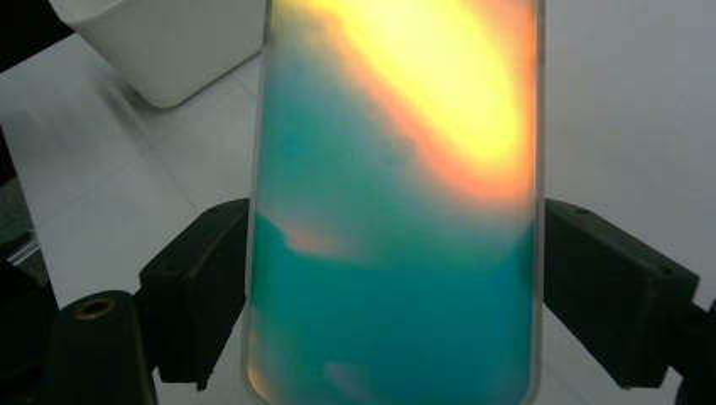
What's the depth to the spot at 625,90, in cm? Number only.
24.7
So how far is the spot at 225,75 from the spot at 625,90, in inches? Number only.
12.5
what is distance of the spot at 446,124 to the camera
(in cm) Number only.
8.3
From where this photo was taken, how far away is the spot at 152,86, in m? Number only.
0.296
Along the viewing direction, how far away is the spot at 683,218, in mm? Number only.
198
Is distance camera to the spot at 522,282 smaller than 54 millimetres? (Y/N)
N
